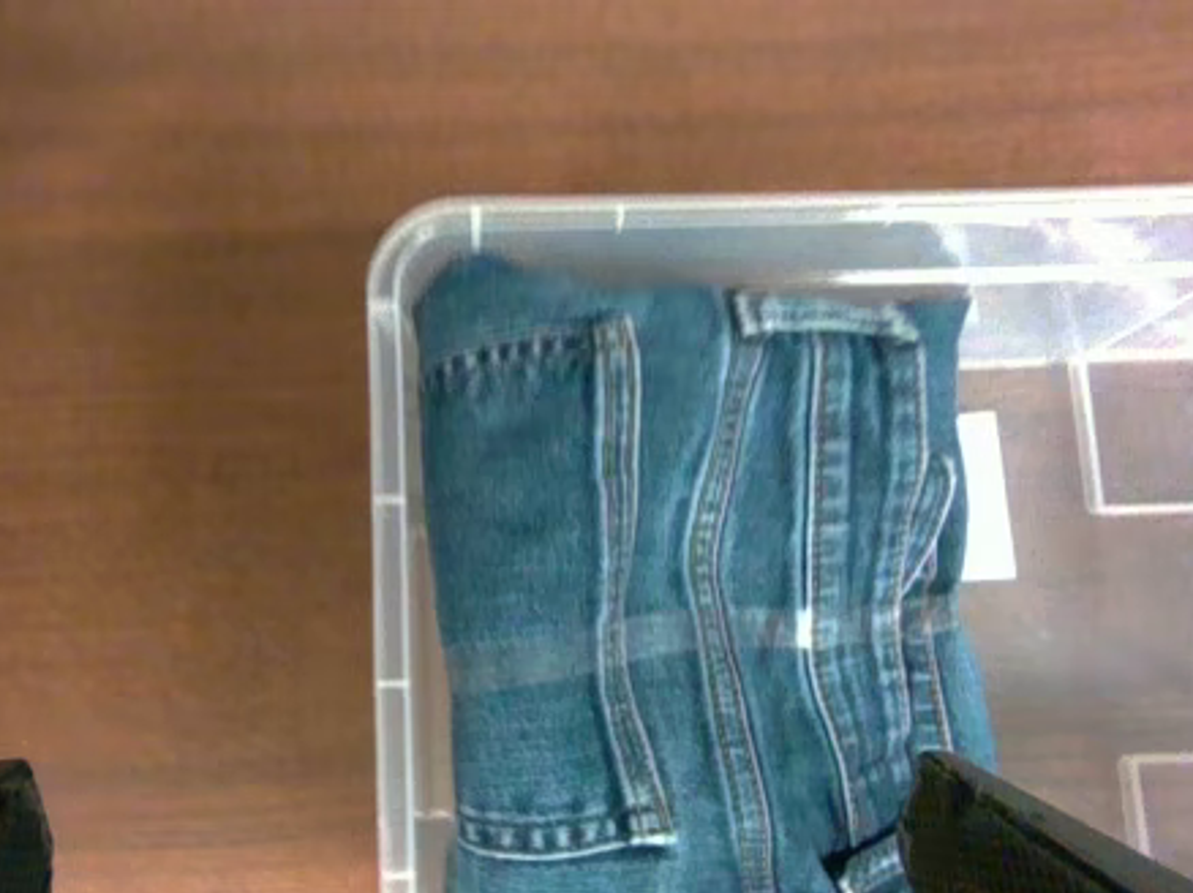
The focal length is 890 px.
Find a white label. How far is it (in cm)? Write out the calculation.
Position in the image: (990, 562)
Edges: (985, 412), (988, 578)
Size in pixels = sqrt((988 - 985)**2 + (578 - 412)**2) = 166 px
Physical size ~ 7.4 cm
Depth = focal length * physical size / size in pixels = 890 * 7.4 / 166 = 39.7 cm
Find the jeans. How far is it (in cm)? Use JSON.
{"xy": [693, 488], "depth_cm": 27.4}
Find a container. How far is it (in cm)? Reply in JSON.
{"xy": [1161, 314], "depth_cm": 35.2}
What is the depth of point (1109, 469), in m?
0.394
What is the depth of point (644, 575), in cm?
26.6
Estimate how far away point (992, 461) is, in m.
0.393
